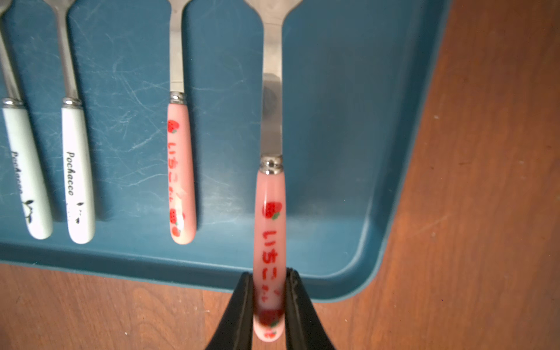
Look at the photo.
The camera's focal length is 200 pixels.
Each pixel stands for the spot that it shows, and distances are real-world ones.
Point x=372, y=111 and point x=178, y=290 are 18.3 cm apart.
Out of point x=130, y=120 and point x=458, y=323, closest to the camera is point x=130, y=120.
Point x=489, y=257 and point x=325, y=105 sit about 15.1 cm from each other.
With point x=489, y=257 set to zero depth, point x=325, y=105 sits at -2.1 cm.
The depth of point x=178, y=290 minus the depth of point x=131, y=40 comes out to 4.7 cm.
